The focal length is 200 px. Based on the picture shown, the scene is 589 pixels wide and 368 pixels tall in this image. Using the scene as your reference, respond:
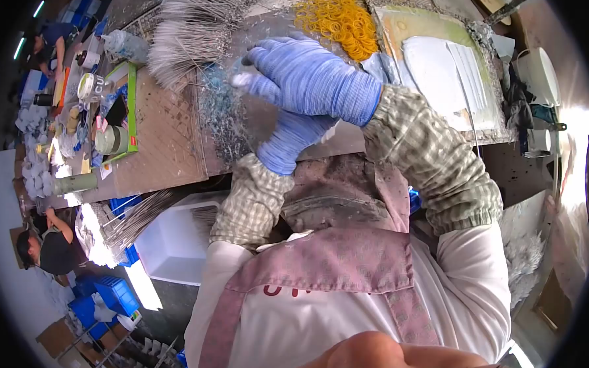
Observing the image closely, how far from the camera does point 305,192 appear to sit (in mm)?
474

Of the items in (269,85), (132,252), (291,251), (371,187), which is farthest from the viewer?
(132,252)

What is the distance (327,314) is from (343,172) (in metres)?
0.354

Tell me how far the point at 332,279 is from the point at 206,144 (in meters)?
0.404

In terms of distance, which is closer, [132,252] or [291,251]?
[291,251]

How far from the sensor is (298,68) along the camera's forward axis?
177 millimetres

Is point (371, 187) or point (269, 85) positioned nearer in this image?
point (269, 85)

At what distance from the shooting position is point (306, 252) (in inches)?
9.67

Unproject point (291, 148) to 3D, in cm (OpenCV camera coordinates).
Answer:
(-0.5, -4.9, 27.8)

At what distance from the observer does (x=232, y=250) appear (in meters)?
0.287

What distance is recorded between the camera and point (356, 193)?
0.433 meters

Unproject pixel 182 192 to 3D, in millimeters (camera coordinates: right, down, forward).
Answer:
(-459, 37, 740)

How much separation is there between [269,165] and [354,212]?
18.9 cm

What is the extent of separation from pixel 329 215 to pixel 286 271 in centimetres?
16.3

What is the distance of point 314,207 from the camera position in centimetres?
38.7

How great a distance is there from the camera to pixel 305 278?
21.5 centimetres

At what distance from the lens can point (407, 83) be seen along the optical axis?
1.180ft

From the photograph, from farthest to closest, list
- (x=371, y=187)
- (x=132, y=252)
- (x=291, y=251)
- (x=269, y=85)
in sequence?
(x=132, y=252) > (x=371, y=187) > (x=291, y=251) > (x=269, y=85)

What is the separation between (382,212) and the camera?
0.403 metres

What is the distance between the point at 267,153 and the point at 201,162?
24.5 centimetres

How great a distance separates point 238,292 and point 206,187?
26.77 inches

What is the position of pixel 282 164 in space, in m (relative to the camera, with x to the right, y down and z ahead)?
(-0.017, -0.028, 0.288)
